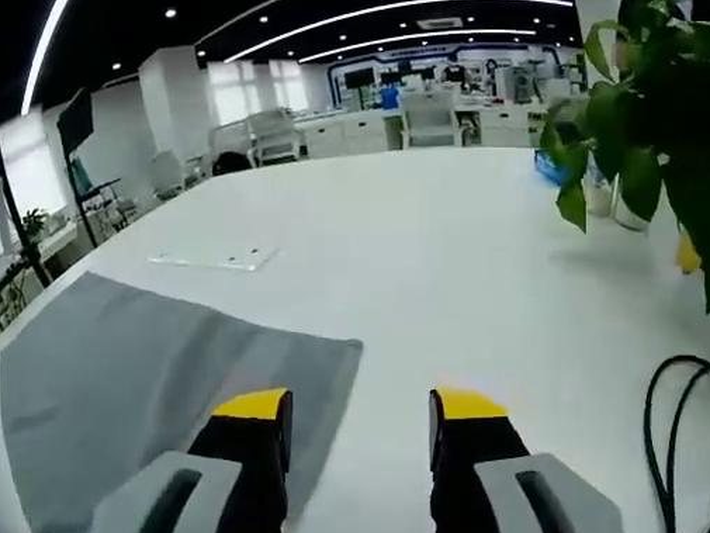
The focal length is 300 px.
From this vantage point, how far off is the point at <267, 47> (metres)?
4.613

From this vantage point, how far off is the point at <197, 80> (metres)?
3.503

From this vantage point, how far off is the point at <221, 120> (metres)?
4.694

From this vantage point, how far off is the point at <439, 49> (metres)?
4.768

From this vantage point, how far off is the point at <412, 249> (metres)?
0.329

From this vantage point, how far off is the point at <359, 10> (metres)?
3.611

